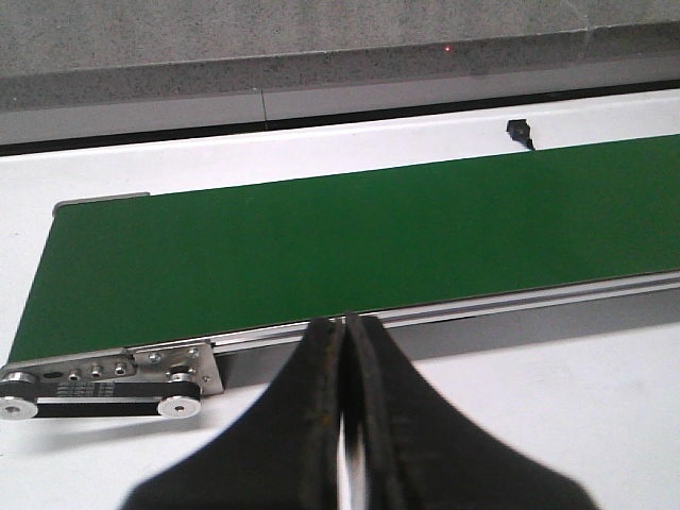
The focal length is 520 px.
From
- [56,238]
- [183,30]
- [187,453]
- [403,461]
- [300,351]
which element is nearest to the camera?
[403,461]

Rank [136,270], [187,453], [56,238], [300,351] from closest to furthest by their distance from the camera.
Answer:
[300,351] → [187,453] → [136,270] → [56,238]

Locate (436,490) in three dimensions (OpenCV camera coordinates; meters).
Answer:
(0.010, 0.028, 0.056)

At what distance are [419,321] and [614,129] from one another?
1.326ft

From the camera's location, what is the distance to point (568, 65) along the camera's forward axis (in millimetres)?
622

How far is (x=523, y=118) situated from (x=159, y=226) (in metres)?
0.444

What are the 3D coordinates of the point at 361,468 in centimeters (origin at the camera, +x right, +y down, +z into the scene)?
(0.3, 3.7, 8.2)

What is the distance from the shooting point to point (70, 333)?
34.8 cm

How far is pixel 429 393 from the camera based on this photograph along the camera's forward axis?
0.270 ft

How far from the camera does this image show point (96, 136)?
610 mm

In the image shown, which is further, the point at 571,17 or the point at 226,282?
the point at 571,17

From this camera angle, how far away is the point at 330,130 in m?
0.625

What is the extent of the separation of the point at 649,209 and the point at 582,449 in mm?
193

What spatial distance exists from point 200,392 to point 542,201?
0.985 ft

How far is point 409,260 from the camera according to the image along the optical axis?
0.384m

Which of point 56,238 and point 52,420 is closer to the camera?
point 52,420

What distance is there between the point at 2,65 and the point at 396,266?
18.56 inches

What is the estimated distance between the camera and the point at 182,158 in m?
0.591

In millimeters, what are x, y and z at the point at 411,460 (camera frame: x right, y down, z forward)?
(8, 27, 63)

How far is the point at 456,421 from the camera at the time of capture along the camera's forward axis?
73 mm

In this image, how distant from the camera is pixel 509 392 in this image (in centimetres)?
38.6

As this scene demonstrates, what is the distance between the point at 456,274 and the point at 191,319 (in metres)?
0.187

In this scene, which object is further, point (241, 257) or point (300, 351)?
point (241, 257)
